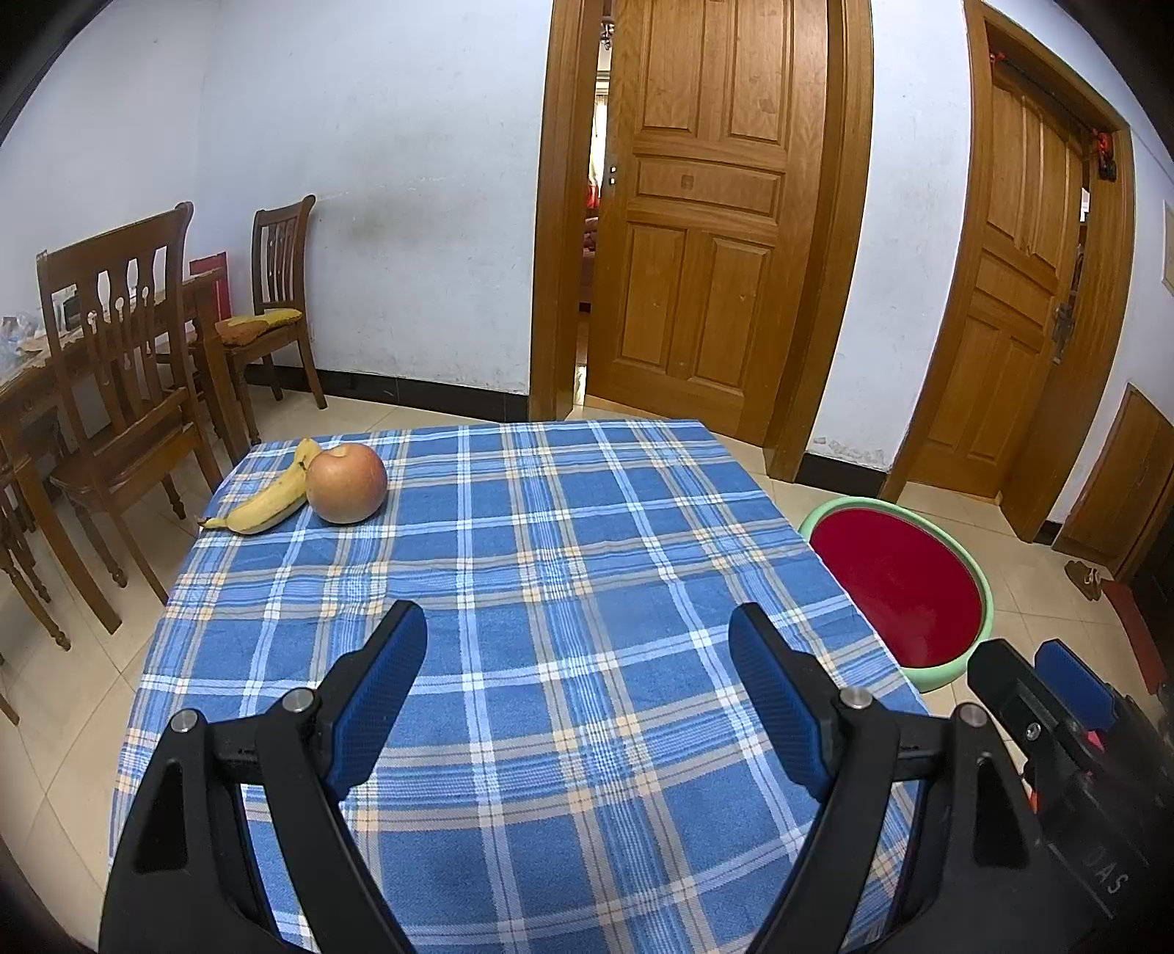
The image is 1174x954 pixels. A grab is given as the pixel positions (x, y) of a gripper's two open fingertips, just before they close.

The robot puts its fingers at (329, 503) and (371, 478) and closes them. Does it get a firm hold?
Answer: No

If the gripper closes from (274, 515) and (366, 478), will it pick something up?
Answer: No

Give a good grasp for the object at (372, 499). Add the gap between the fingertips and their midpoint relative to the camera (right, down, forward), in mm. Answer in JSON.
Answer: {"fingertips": [[302, 508], [393, 470]], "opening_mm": 88, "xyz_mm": [-195, 2, 341]}

